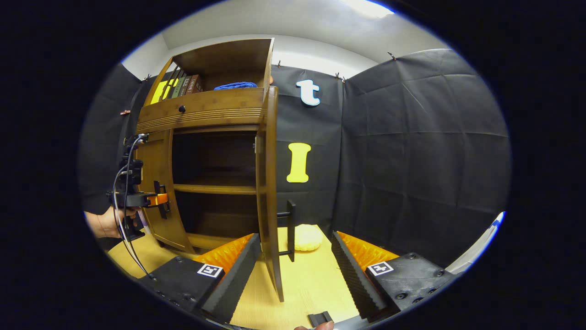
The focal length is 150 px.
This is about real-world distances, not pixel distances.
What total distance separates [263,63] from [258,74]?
0.10 metres

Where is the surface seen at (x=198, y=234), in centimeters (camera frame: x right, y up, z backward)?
(-46.7, -36.8, -53.8)

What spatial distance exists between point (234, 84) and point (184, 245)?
2.636ft

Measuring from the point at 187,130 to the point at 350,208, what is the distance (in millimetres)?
1139

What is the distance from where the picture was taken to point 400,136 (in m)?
0.64

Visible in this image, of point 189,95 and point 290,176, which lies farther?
point 290,176

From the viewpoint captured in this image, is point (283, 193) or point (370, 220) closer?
point (370, 220)

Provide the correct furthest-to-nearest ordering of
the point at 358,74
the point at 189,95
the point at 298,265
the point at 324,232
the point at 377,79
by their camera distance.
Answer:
the point at 324,232 > the point at 358,74 > the point at 377,79 > the point at 298,265 > the point at 189,95

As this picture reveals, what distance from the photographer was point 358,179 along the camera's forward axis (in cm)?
97.6

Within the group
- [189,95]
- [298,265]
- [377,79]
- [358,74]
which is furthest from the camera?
[358,74]

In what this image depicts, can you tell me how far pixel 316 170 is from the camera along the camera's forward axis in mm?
1126

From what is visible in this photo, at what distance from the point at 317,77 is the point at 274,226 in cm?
136.3

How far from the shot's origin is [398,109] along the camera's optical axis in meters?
0.63

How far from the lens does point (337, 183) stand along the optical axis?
1.19m

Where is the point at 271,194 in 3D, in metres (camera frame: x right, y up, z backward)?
(-0.028, -0.035, -0.172)

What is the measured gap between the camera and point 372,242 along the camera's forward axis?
2.529ft

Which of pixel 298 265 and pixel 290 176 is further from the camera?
pixel 290 176

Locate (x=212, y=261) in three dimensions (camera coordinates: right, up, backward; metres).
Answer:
(-0.063, -0.080, -0.078)

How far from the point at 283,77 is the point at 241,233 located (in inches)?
49.62

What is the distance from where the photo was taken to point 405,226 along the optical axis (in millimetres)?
571

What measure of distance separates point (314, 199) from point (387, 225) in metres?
0.62

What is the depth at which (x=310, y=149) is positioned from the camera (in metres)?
1.09

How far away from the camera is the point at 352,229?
0.99 meters
